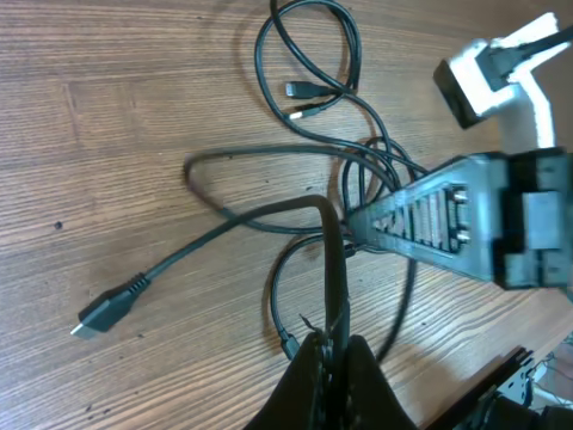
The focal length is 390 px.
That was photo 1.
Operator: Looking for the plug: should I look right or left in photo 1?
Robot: Left
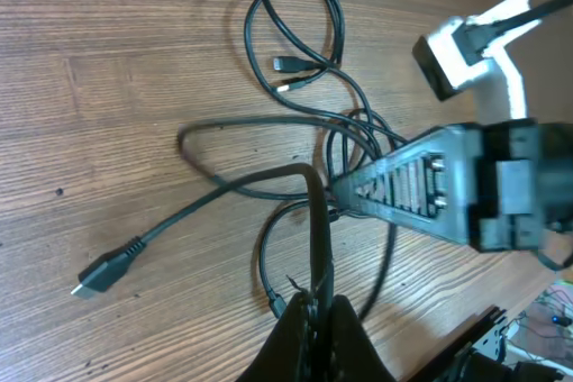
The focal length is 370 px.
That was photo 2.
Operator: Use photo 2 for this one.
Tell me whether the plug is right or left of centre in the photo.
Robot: Left
